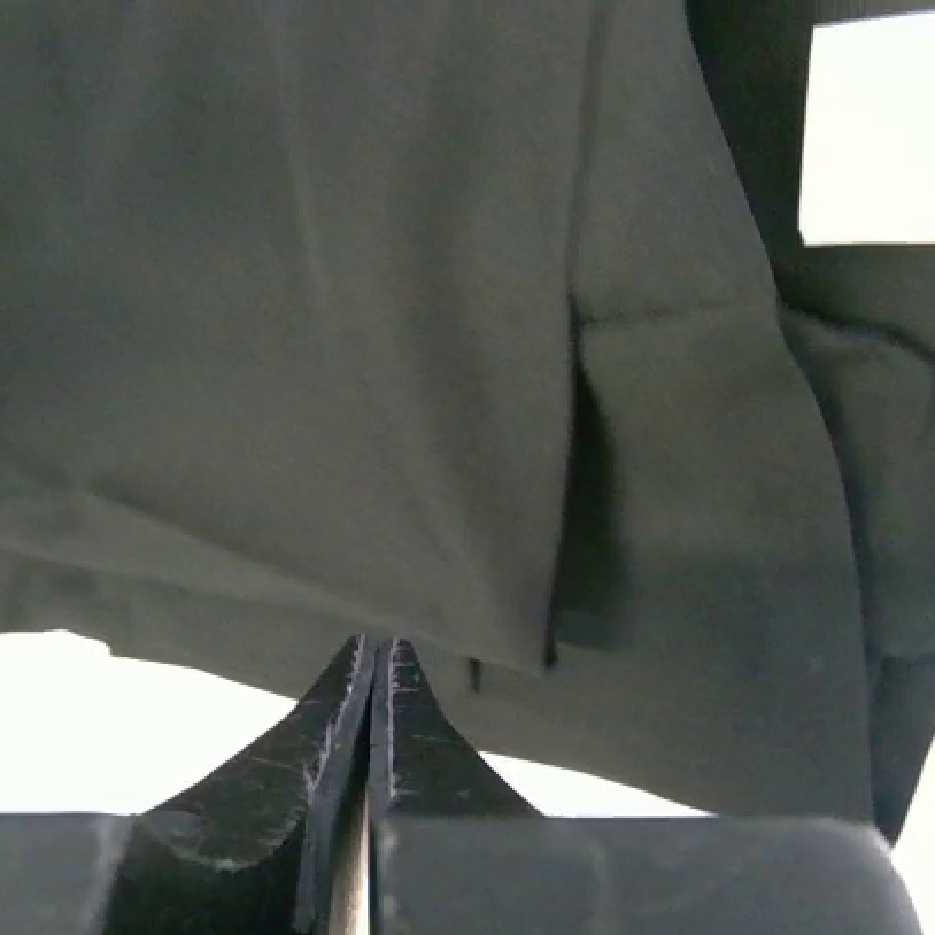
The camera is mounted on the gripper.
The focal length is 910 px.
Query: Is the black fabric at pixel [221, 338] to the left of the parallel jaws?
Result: Yes
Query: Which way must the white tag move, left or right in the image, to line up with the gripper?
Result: left
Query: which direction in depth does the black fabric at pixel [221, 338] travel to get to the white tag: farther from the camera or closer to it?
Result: closer
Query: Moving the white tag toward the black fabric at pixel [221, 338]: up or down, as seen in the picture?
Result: down
